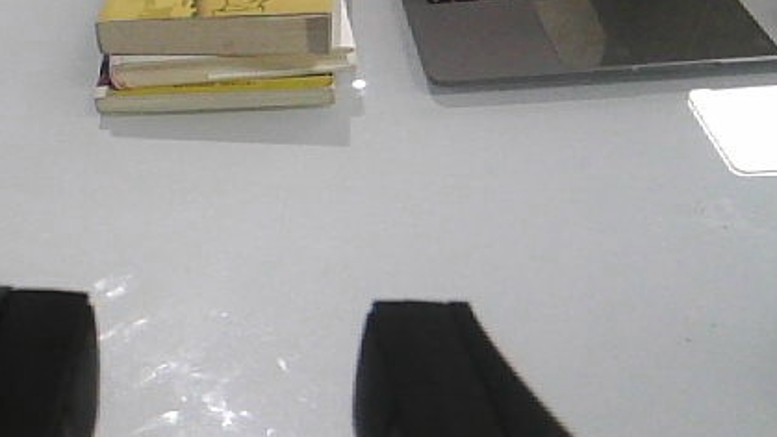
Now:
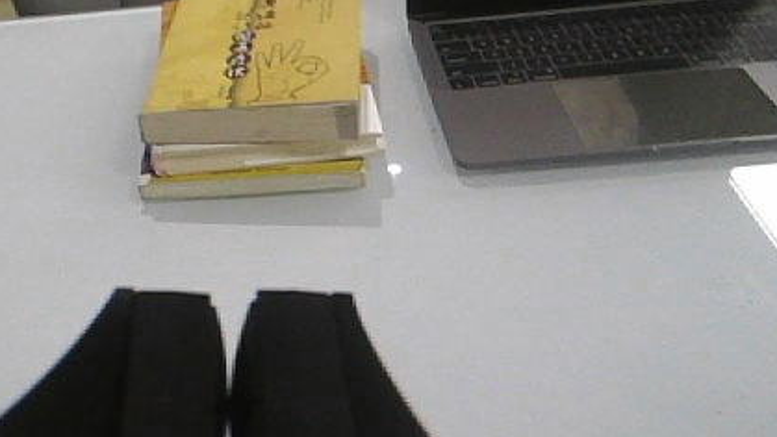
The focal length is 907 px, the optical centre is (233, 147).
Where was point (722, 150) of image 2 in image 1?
[703, 72]
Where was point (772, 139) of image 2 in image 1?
[754, 61]
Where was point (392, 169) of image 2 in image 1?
[362, 86]
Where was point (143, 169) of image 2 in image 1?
[100, 81]
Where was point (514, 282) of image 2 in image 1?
[485, 206]
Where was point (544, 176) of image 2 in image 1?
[520, 97]
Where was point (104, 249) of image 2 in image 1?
[58, 164]
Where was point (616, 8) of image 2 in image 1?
out of view
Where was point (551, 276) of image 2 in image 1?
[524, 201]
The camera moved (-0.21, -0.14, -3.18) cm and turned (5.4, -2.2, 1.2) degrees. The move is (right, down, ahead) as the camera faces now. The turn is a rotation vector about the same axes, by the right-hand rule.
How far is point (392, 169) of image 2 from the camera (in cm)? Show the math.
In image 1: (362, 86)
Lens distortion: small
Without the rotation = (362, 86) rotated by (-5.4, 2.2, -1.2) degrees = (397, 168)
Parallax in x = 397 − 392 = 5 px, too small to triangulate
Estimated depth ≈ 62.7 cm
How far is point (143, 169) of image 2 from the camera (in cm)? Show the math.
In image 1: (100, 81)
Lens distortion: small
Without the rotation = (100, 81) rotated by (-5.4, 2.2, -1.2) degrees = (135, 169)
Parallax in x = 135 − 143 = -8 px, too small to triangulate
Estimated depth ≈ 62.8 cm
